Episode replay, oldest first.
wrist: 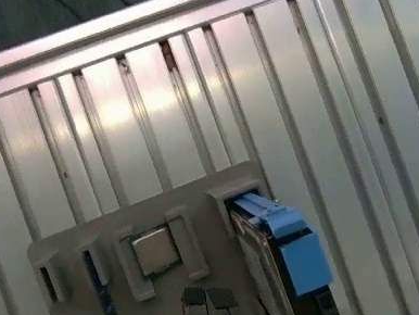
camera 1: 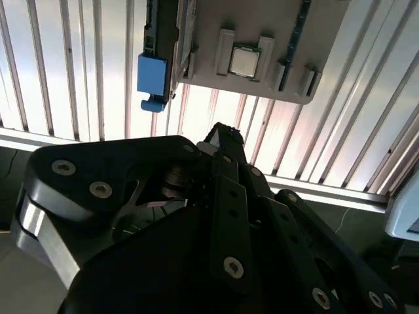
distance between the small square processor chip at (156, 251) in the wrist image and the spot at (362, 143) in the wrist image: 20 cm
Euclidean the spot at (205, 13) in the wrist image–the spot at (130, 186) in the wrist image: 16 cm
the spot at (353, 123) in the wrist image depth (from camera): 39 cm
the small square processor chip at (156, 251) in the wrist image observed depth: 35 cm
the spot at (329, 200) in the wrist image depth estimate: 39 cm
